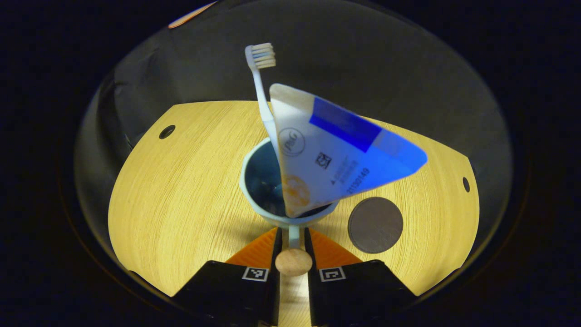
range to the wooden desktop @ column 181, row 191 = 22.5cm
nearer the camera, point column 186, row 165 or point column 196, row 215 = point column 196, row 215
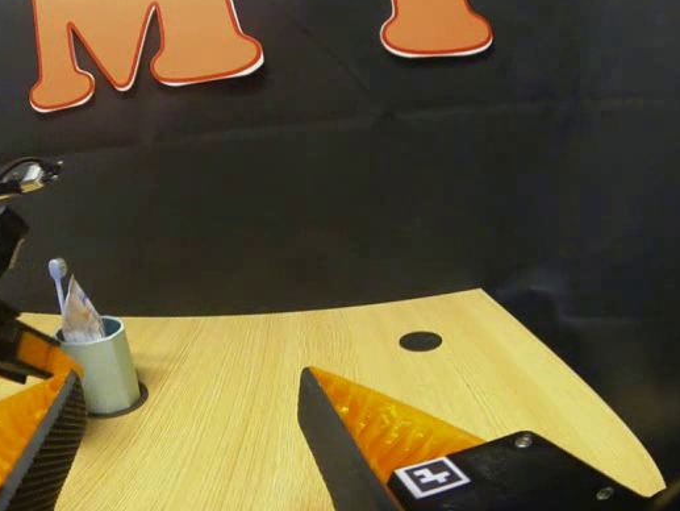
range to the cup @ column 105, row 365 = 34.9cm
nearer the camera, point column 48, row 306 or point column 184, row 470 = point column 184, row 470
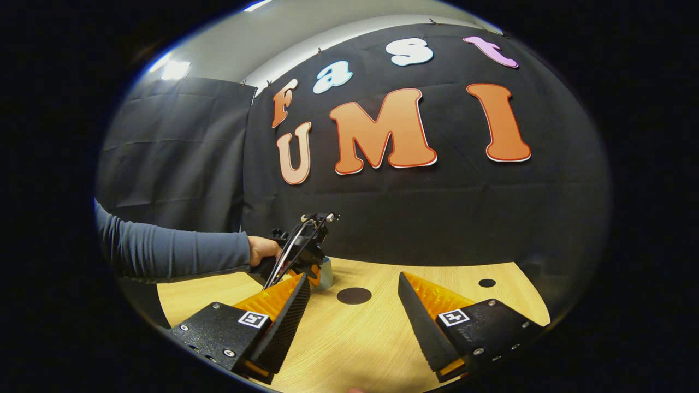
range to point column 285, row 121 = 77.6cm
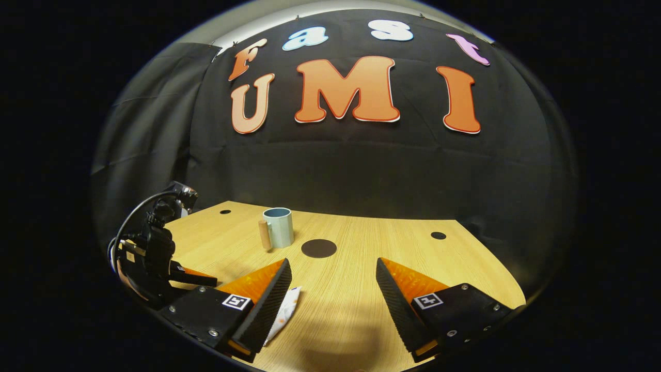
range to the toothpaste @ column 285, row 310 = 18.7cm
